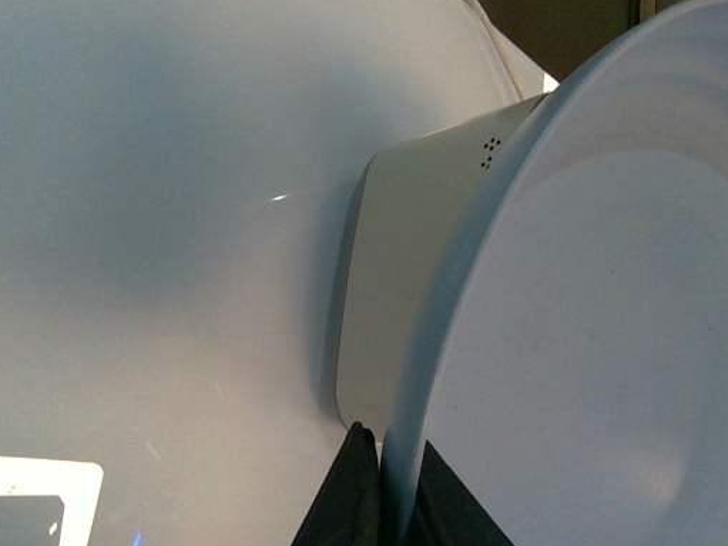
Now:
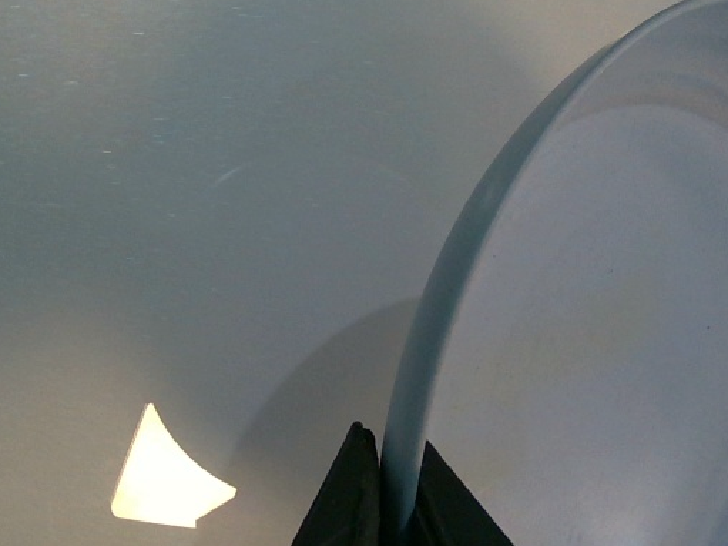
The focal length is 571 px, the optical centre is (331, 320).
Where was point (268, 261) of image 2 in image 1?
out of view
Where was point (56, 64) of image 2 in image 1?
out of view
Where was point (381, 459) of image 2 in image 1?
on the gripper
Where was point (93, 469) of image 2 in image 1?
out of view
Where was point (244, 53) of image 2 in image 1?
out of view
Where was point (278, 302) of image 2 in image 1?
out of view
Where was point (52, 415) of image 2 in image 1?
out of view
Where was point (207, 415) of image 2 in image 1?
out of view
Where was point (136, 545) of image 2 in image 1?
out of view
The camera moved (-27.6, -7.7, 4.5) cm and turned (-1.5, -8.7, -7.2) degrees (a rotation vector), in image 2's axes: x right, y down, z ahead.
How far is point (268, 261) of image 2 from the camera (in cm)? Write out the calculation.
Same point in image 1: out of view, so can't triangulate
Depth ≈ 19.6 cm
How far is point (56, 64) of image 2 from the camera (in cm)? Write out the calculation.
Same point in image 1: out of view, so can't triangulate
Depth ≈ 16.2 cm
